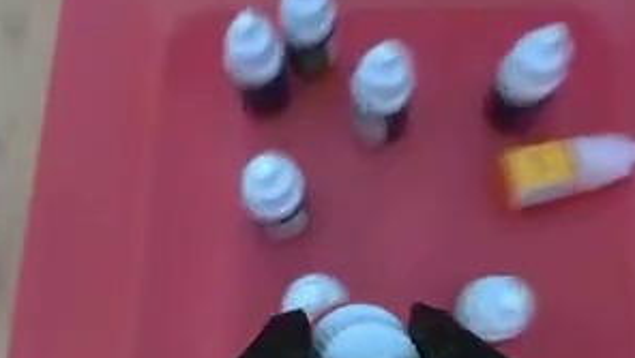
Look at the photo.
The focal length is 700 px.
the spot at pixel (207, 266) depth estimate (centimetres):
23.9
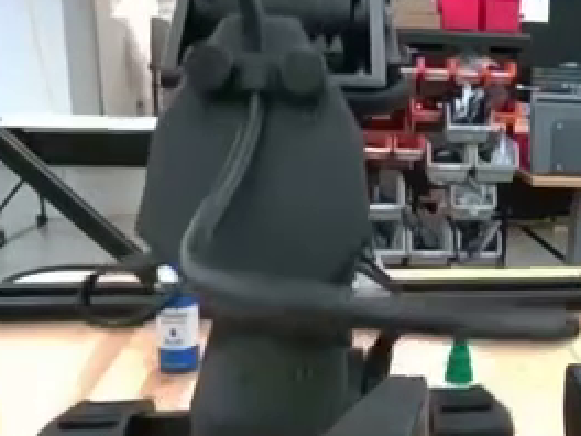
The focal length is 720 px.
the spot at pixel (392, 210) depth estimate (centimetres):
231.3
